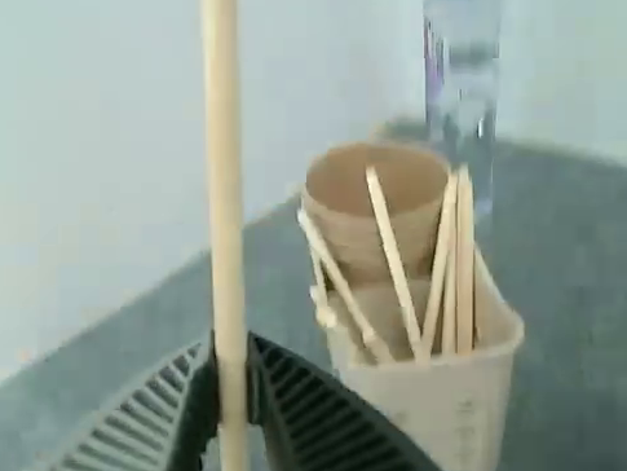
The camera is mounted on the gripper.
Depth estimate for the spot at (12, 100), please. I need it in cm.

41

If I'm looking through this camera, how far away is the spot at (304, 133) in cm?

66

Find how much deeper the spot at (40, 312) is than the spot at (4, 450) in this image. I need it in cm.

10

Say the depth of the spot at (85, 212). I need it in cm.

49

How much farther into the scene does the spot at (334, 89) lie than the spot at (22, 277) in cm?

20

The spot at (40, 312) is how far from the spot at (4, 450) in cm?

13

